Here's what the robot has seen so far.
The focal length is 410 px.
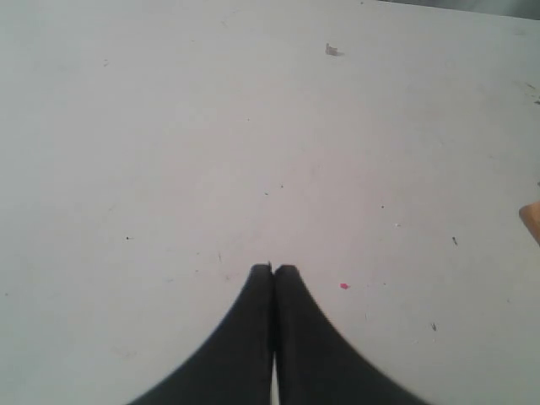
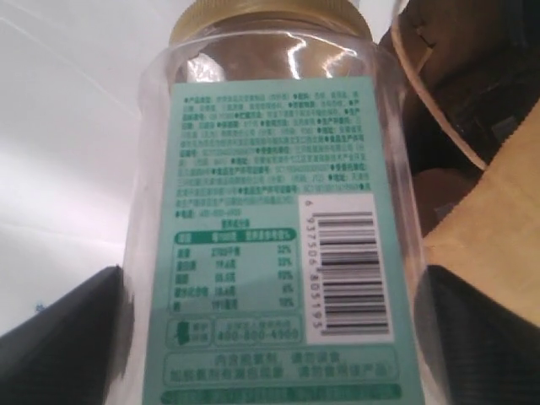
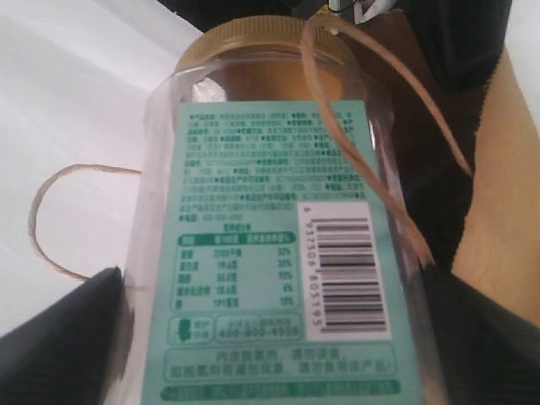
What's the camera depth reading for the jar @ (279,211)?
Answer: About 4.1 inches.
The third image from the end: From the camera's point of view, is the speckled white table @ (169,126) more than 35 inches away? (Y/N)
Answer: N.
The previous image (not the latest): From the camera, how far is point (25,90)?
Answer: About 17.5 inches.
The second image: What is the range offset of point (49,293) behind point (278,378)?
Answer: About 15.9 inches.
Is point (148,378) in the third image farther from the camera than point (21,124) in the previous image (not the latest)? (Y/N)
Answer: N.
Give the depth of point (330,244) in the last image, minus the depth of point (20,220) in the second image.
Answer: -13.8 inches.
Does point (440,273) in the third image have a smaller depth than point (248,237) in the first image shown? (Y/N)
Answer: Y.
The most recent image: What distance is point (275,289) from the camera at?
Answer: About 3.7 inches.
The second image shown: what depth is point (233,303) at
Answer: About 3.0 inches.
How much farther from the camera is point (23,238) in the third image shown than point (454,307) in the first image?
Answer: 7.2 inches.
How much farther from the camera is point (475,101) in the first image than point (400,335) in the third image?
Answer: 14.2 inches.
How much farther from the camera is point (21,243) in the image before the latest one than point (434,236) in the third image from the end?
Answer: 5.8 inches.
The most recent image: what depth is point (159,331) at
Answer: About 3.6 inches.
